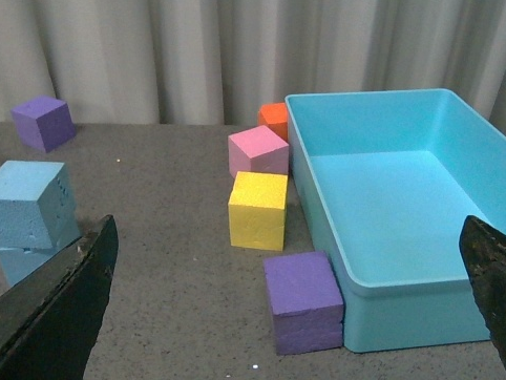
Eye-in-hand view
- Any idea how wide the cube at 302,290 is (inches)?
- Around 2 inches, I'd say.
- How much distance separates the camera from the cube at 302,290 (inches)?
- About 14 inches from the camera.
